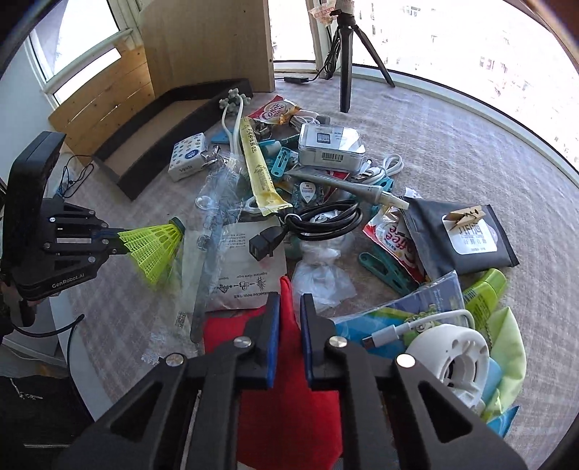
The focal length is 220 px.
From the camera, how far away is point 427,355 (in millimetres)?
91

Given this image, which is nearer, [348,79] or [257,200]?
[257,200]

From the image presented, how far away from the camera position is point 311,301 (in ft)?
0.36

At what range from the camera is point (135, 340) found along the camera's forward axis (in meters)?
0.18

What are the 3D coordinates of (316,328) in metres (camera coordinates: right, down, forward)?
(0.011, 0.038, 0.090)

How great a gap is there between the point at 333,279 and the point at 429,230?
0.09m

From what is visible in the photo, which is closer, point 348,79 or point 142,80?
point 348,79

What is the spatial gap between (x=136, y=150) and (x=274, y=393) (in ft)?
1.79

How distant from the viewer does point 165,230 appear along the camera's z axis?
197mm

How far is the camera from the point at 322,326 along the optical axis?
0.301ft

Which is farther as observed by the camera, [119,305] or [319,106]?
[319,106]

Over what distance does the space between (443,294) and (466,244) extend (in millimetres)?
58

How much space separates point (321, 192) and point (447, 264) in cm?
13.1

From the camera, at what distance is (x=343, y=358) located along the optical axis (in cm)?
7.0

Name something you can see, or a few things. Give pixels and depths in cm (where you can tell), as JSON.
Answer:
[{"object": "dark pouch", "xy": [463, 231], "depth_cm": 15.1}, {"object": "black cable", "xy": [326, 217]}]

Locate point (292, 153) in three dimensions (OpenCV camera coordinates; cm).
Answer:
(0.3, -10.7, 25.6)

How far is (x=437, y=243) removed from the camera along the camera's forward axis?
149 millimetres

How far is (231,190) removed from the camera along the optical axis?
0.653 feet
